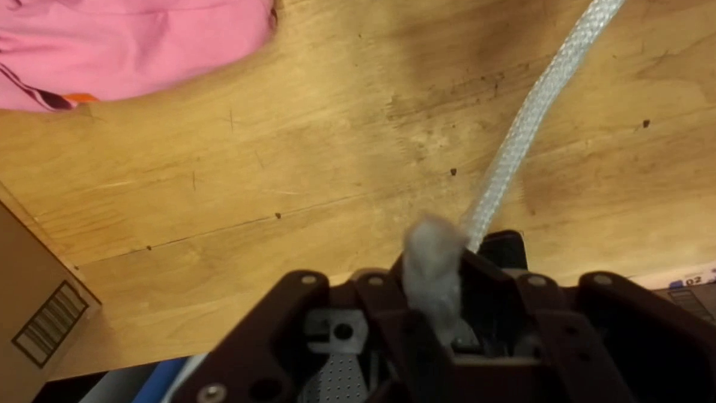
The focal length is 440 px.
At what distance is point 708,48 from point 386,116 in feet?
0.713

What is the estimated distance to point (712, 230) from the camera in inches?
14.64

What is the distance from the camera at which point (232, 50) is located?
28.0cm

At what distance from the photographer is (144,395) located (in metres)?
1.203

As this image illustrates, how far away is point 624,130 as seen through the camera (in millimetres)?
331

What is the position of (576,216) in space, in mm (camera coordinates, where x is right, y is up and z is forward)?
(184, -12, 374)

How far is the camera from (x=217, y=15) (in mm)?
270

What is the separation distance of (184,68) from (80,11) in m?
0.061

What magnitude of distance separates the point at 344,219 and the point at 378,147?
0.254 ft

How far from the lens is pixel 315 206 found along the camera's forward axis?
387mm

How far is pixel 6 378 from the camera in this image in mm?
363

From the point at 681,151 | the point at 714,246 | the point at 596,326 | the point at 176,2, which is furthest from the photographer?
the point at 714,246

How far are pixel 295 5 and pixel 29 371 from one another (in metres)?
0.384

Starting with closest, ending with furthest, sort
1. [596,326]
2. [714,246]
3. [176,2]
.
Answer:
[596,326], [176,2], [714,246]

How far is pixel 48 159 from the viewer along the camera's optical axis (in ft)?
1.230

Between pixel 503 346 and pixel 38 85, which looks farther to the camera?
pixel 38 85

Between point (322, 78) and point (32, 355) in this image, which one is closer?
point (322, 78)

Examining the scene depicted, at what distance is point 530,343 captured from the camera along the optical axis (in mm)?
93

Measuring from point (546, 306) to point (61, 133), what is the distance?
0.394 meters

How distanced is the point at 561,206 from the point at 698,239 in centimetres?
12.2

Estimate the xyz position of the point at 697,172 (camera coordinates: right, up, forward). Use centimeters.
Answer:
(26.2, 2.2, 34.5)

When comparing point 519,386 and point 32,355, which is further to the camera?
point 32,355

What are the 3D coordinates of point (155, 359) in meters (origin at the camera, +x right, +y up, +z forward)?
(-0.241, -0.187, 0.520)
